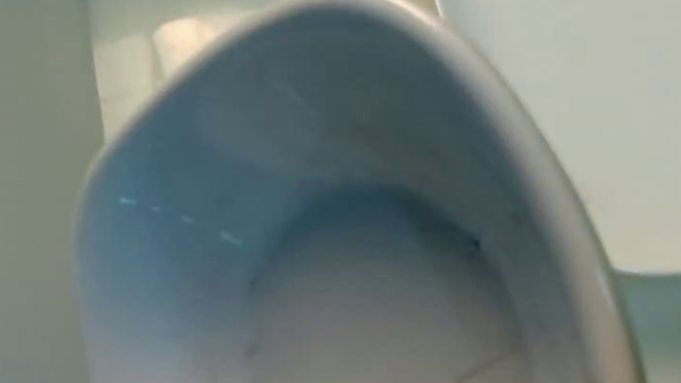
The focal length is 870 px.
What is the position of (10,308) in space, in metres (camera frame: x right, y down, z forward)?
(-0.105, 0.037, 0.270)

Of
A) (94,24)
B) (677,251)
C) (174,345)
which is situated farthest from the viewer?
(94,24)

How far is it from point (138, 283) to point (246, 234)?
0.03 meters

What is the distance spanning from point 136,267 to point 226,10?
10.28 inches

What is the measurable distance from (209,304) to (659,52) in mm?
259

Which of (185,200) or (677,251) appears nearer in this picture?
(185,200)

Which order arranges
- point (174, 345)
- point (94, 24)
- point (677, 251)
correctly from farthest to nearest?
point (94, 24) → point (677, 251) → point (174, 345)

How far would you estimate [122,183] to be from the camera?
17.6 centimetres

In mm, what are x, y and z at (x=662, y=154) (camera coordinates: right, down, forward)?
(125, -14, 352)

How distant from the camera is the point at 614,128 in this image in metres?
0.36

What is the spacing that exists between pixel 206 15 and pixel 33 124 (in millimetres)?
120

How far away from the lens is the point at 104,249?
0.574ft

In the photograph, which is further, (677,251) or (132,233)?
(677,251)

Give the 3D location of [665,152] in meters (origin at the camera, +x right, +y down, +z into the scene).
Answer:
(0.126, -0.015, 0.352)

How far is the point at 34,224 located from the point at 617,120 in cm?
23.1

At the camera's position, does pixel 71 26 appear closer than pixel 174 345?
No

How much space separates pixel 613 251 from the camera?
33.0 cm

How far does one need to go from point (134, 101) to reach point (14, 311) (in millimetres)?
153

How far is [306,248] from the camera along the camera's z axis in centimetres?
18.0

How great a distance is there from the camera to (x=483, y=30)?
38.0 cm

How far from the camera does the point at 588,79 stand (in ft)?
1.22

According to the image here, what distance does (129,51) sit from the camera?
414 millimetres

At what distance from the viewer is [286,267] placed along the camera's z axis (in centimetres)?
18.1
